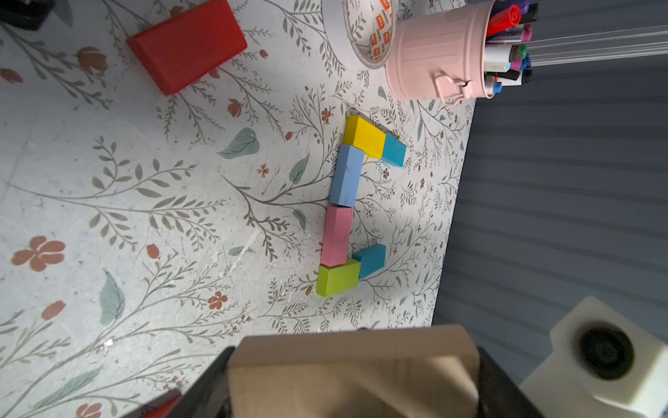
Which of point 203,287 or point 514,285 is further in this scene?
point 514,285

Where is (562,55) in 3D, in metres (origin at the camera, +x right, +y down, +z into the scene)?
(0.501, -0.315, 0.571)

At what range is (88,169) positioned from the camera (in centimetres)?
15.4

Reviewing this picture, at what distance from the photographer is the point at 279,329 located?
280mm

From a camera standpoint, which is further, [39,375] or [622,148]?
[622,148]

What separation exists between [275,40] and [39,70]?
138 millimetres

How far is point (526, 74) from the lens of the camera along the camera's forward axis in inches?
11.64

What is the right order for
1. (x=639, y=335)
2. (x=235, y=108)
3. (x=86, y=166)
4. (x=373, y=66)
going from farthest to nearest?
(x=373, y=66)
(x=235, y=108)
(x=86, y=166)
(x=639, y=335)

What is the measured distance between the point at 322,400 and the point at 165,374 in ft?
0.576

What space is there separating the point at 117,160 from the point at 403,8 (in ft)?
1.144

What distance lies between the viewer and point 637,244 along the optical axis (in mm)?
478

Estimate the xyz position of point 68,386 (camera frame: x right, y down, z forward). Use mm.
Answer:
(-144, 91, 165)

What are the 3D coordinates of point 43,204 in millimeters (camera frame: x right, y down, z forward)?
(-139, -2, 145)

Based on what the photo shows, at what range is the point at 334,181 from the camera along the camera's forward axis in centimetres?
29.8

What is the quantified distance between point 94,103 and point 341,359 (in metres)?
0.169

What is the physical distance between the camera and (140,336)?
0.615 ft

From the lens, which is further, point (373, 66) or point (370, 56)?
point (370, 56)

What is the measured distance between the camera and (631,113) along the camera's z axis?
50.0cm

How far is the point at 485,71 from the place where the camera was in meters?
0.292

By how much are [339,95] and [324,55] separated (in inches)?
1.52

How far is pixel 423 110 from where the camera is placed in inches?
17.17

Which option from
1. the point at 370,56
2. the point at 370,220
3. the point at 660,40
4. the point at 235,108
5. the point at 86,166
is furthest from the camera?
the point at 660,40

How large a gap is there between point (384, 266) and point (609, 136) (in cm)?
52.9
